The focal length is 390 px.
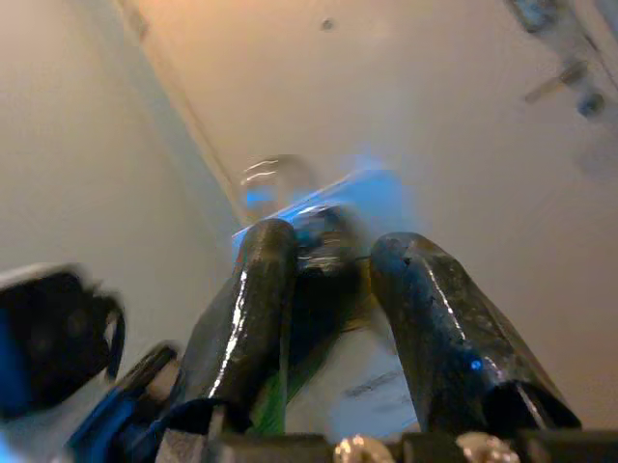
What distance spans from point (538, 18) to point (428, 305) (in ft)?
3.274

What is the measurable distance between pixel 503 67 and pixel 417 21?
21.7cm

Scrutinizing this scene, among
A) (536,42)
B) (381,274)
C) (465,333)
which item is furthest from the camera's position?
(536,42)

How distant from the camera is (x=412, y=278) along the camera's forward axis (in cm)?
7.5

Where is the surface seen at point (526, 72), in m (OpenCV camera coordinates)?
(0.472, -0.336, 0.846)

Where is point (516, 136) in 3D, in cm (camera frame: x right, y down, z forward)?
(45.7, -20.1, 86.2)

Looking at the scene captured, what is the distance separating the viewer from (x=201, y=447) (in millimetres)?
70

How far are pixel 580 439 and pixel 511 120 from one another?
3.043 feet

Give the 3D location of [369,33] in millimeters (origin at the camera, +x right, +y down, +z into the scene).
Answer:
(142, -460, 924)

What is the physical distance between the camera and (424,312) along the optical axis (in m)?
0.070

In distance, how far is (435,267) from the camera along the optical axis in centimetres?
7.5

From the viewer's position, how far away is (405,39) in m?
0.902

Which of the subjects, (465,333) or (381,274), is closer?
(465,333)

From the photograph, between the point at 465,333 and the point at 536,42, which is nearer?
the point at 465,333

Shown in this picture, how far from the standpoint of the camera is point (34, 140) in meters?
0.849

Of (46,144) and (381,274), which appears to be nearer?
(381,274)

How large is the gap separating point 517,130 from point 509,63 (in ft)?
0.484

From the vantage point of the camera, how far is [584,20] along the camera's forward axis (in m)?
0.809

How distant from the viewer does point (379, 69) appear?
36.38 inches

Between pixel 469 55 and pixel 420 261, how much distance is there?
37.18 inches

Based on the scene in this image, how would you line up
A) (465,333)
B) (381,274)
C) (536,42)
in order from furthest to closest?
(536,42)
(381,274)
(465,333)

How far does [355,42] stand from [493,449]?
99.3 centimetres

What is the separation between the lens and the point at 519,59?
846 millimetres
